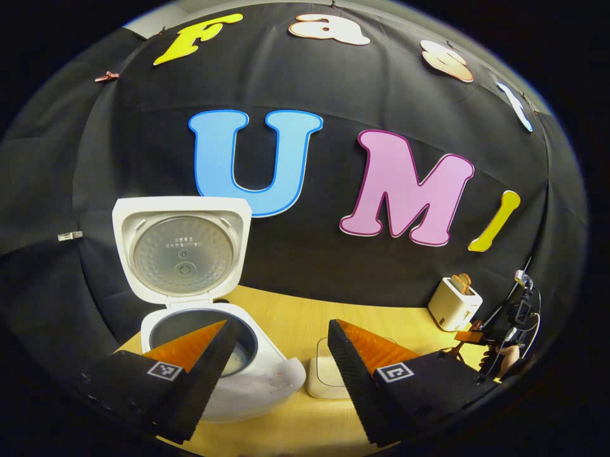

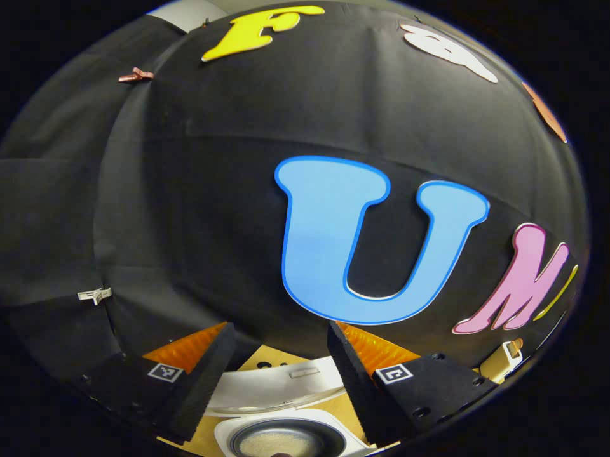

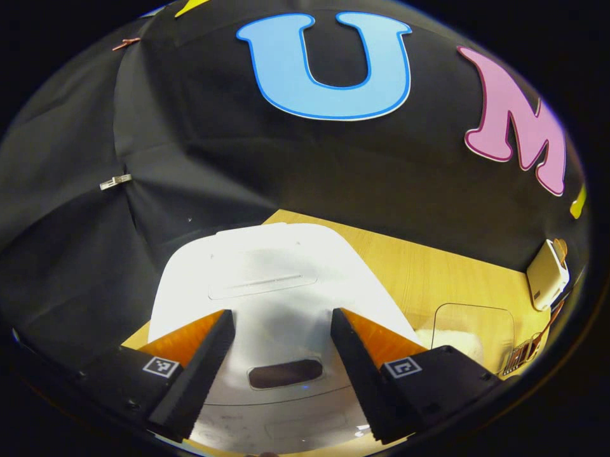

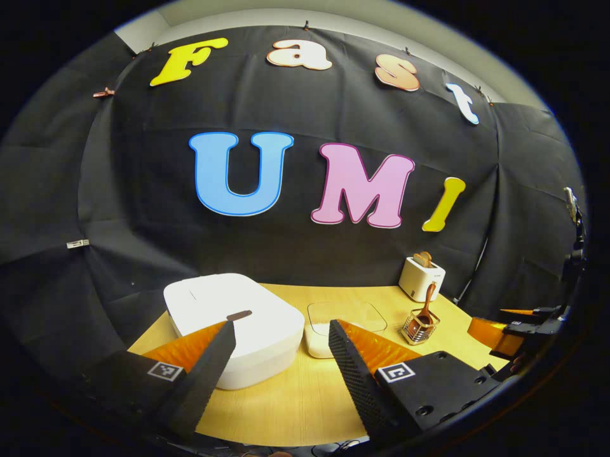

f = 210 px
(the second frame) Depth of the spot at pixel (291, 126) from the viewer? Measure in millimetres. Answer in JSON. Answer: {"value_mm": 269}
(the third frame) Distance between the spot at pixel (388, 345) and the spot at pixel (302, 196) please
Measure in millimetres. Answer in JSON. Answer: {"value_mm": 500}
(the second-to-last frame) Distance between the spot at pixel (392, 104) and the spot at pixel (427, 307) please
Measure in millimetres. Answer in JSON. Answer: {"value_mm": 458}
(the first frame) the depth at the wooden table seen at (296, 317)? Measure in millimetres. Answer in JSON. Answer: {"value_mm": 601}
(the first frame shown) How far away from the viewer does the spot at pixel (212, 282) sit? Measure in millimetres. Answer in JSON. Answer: {"value_mm": 379}
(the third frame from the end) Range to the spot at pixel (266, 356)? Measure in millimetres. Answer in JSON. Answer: {"value_mm": 514}
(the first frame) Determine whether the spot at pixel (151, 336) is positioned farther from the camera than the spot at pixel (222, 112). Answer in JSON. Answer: {"value": false}
